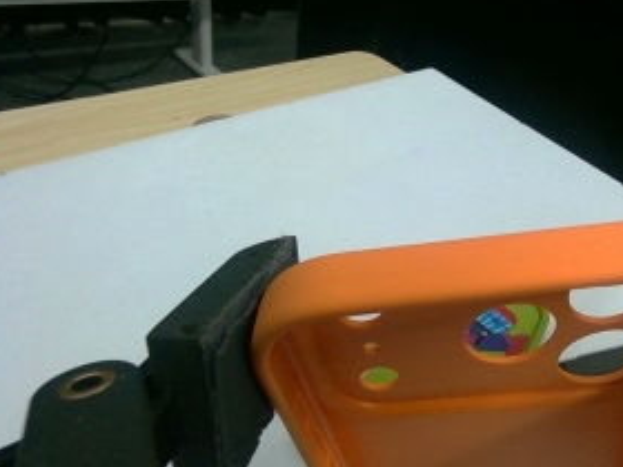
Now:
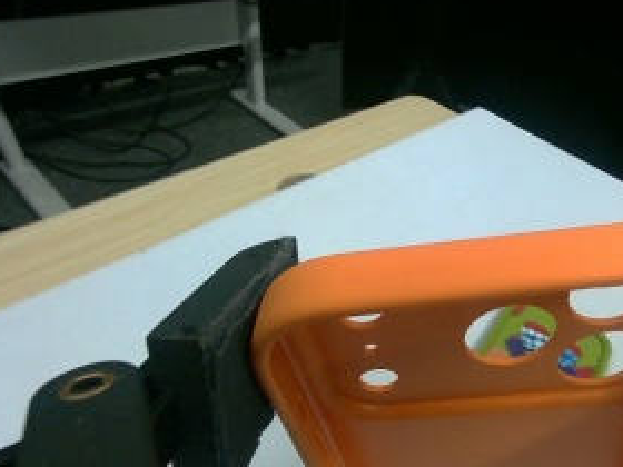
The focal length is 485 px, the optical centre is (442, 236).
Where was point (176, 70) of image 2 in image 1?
[114, 20]
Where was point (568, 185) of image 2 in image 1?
[517, 152]
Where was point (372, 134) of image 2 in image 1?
[311, 83]
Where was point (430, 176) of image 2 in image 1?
[368, 129]
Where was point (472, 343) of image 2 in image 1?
hidden
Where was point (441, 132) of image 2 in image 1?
[384, 87]
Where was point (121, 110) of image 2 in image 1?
[45, 56]
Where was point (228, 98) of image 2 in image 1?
[171, 57]
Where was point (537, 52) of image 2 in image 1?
[499, 32]
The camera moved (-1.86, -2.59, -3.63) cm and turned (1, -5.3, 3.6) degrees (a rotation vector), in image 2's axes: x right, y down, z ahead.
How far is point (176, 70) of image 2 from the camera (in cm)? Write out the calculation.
Match in image 1: (114, 20)
Lens distortion: small
Without the rotation = (114, 20) rotated by (-1, 5.3, -3.6) degrees = (166, 60)
Parallax in x = 166 - 176 = -10 px
Pixels from centre = 166 - 442 = -276 px
Depth = (focal length * move right - pixels from centre * move ahead) / parallax = (485 * (-1.86) - (-276) * (-3.63)) / (-10) = (-902.1 - 1001.88) / (-10) = -1903.98 / (-10) = 190.4 cm
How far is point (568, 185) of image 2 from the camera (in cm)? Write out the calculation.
Match in image 1: (517, 152)
Lens distortion: small
Without the rotation = (517, 152) rotated by (-1, 5.3, -3.6) degrees = (558, 153)
Parallax in y = 153 - 185 = -32 px
Pixels from centre = 153 - 236 = -83 px
Depth = (focal length * move down - pixels from centre * move ahead) / parallax = (485 * (-2.59) - (-83) * (-3.63)) / (-32) = (-1256.15 - 301.29) / (-32) = -1557.44 / (-32) = 48.7 cm
